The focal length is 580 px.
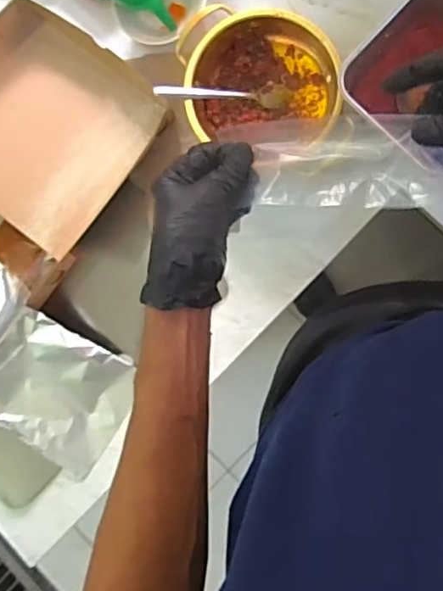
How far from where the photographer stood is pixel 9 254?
755 millimetres

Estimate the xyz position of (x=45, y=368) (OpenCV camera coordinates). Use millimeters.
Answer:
(-210, 83, 754)

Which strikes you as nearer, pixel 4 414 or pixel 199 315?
pixel 199 315

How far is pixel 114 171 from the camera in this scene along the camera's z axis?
28.04 inches

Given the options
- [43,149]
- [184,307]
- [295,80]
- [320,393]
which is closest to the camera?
[320,393]

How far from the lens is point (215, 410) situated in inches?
24.35

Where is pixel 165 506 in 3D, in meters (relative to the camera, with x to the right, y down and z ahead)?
(-0.034, 0.135, 0.413)

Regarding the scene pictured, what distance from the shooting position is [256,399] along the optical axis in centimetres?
60.0

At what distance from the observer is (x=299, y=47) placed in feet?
2.143

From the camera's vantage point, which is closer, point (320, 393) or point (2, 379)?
point (320, 393)

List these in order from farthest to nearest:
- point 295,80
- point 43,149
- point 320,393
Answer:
point 43,149
point 295,80
point 320,393

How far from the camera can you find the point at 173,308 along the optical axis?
0.436 m

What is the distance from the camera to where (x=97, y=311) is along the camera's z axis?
78.7cm

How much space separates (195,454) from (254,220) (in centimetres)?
33.5

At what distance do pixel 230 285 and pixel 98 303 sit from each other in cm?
18.3

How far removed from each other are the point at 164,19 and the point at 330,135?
0.261 metres

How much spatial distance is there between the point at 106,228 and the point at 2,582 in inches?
55.61

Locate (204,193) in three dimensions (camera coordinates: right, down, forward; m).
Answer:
(-0.013, -0.081, 0.452)

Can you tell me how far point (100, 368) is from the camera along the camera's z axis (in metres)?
0.748

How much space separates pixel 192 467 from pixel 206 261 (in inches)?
5.65

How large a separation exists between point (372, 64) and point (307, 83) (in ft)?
0.271

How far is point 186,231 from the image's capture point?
433 mm
